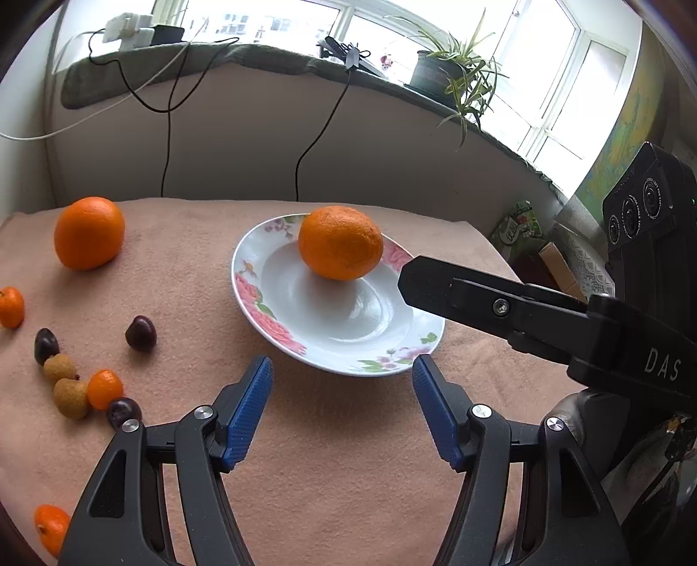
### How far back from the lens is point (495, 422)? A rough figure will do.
7 cm

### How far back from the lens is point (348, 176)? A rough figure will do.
47 cm

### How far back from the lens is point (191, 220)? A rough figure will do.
24 cm

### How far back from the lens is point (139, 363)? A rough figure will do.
14 cm

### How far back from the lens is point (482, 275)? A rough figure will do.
8 cm

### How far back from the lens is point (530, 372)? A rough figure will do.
25 cm

